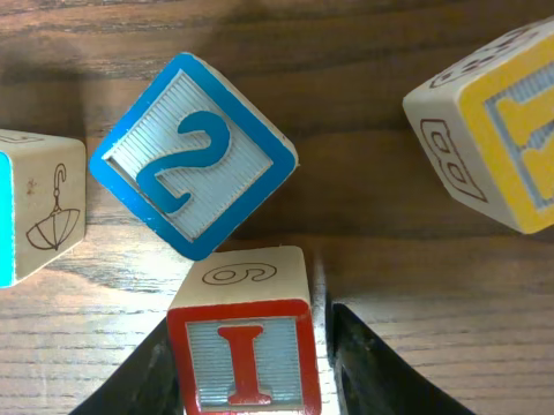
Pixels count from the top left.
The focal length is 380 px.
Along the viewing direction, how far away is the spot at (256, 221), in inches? 4.1 inches
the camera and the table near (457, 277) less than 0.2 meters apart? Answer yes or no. yes
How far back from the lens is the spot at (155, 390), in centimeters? 6.3 centimeters
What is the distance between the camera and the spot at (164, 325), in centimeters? 8.1 centimeters
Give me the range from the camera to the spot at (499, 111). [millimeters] 66 millimeters
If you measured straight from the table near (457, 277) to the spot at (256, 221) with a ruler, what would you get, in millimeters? 57 millimeters
